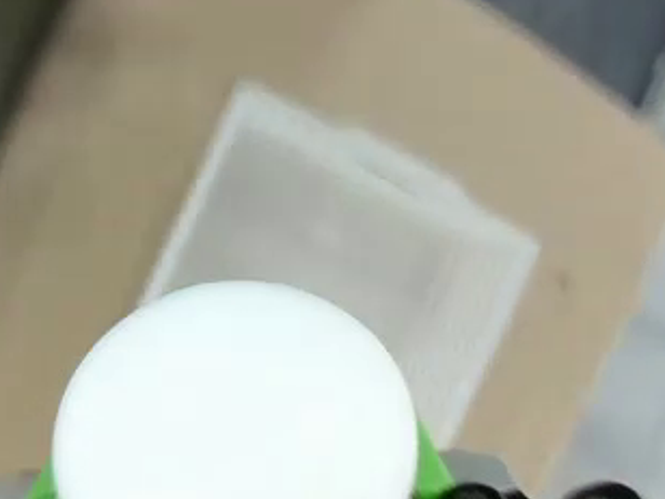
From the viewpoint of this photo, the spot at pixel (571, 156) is 0.58 meters away.
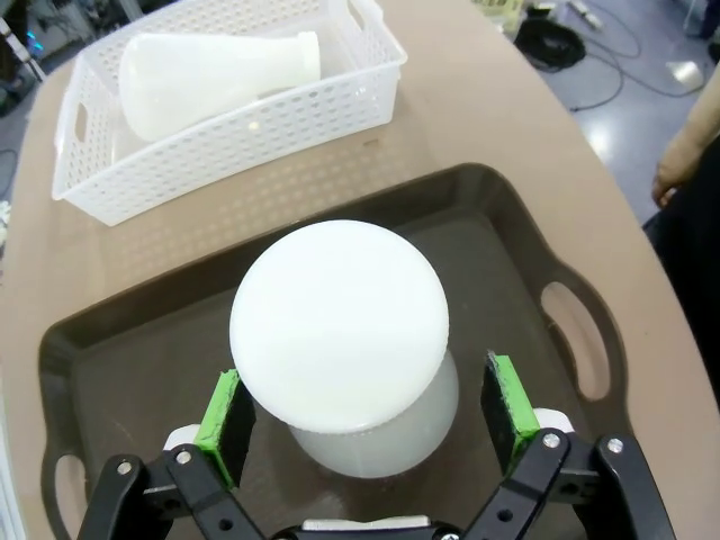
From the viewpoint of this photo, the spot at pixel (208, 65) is 0.29 meters away.
